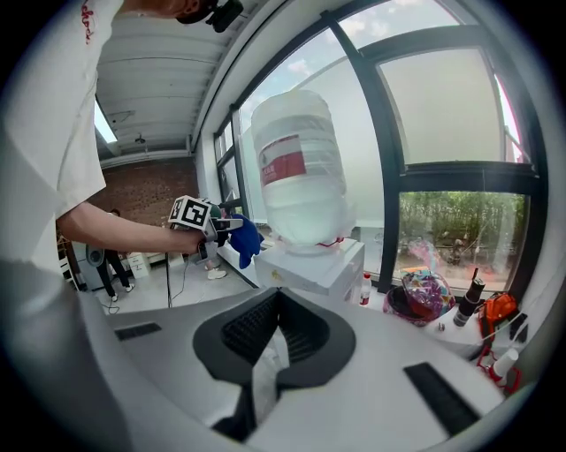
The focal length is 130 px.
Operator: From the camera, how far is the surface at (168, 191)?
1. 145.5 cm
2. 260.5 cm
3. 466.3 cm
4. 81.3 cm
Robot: 2.
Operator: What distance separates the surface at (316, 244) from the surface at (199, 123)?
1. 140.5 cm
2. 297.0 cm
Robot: 2.
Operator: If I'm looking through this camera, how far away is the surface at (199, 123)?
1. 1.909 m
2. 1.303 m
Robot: 1.
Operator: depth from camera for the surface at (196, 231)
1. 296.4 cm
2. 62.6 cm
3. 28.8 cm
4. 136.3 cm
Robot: 3.
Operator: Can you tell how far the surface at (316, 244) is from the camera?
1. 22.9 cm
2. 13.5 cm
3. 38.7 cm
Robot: 3.
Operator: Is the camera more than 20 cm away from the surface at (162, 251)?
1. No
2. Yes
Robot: 2.
